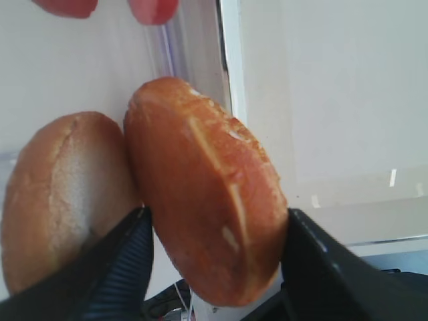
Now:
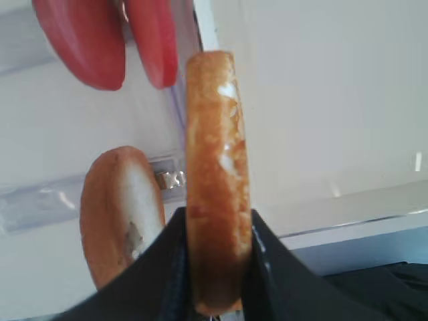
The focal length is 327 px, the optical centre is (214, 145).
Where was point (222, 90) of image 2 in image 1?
moved
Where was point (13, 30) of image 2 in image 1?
out of view
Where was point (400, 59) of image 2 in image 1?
out of view
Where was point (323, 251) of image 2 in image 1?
hidden
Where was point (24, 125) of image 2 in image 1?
out of view
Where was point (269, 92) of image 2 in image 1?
[299, 58]
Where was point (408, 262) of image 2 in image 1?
[402, 270]
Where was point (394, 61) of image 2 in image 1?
out of view
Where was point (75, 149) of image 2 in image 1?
[24, 113]
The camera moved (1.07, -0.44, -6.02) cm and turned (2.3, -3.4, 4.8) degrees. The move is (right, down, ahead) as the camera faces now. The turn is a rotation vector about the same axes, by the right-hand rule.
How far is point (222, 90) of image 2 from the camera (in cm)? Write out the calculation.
Match in image 1: it moved, so can't triangulate
Estimated depth ~ 8.7 cm
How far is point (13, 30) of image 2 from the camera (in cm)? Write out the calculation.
Match in image 1: out of view, so can't triangulate
Estimated depth ~ 20.6 cm
